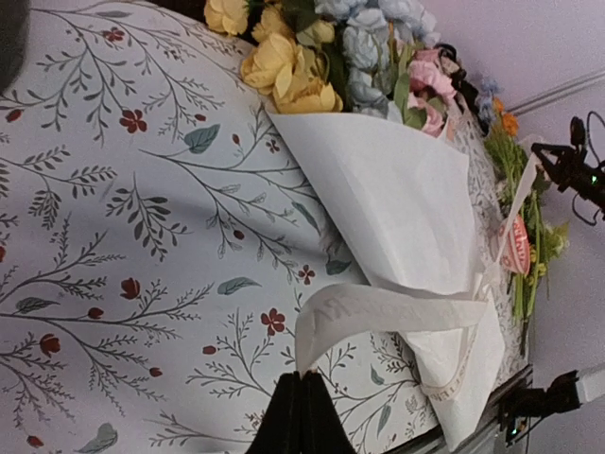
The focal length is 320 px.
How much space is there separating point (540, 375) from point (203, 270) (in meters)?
0.90

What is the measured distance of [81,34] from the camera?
0.16m

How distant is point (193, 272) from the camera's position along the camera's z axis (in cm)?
18.8

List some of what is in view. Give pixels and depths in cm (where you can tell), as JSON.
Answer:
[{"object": "paper", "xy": [397, 199], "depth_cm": 23.8}, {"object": "ribbon", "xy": [397, 307]}]

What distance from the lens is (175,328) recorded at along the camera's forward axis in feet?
0.56

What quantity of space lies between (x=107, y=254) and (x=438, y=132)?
0.970ft

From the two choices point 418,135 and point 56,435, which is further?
point 418,135

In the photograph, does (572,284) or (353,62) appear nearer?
(353,62)

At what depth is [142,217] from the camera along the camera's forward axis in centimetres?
17.5

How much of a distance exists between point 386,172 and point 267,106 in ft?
0.36

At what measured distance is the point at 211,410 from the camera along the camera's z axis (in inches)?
6.73

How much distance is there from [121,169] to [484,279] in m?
0.39

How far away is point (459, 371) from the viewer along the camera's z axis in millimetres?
278

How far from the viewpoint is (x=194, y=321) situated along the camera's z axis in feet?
0.59

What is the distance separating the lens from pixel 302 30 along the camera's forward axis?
0.681ft

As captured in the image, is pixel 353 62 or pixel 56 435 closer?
pixel 56 435

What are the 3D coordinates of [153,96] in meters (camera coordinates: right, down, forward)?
(-0.099, -0.086, 0.193)

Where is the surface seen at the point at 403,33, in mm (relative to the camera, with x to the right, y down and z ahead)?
(91, -166, 239)
